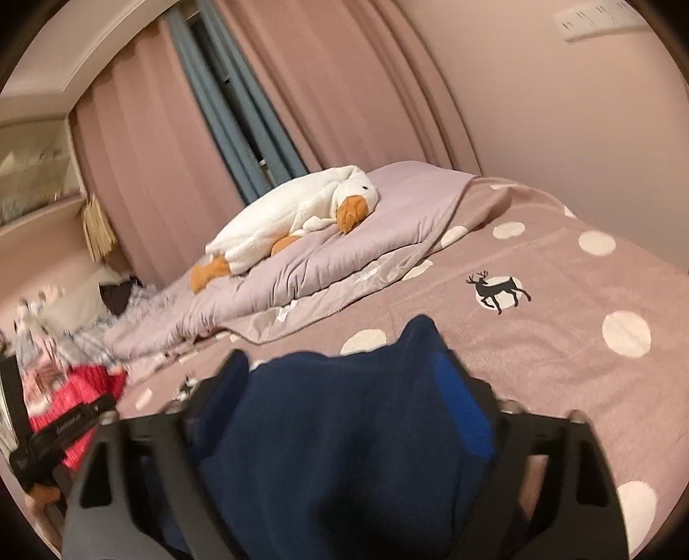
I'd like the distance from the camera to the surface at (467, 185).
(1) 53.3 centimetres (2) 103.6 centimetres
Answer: 1
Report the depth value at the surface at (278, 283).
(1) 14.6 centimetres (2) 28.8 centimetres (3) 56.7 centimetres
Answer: 3
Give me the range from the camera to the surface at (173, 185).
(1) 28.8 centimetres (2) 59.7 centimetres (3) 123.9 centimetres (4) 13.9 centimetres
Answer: 3
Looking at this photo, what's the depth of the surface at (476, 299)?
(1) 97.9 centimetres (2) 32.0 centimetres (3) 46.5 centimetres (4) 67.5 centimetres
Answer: 2
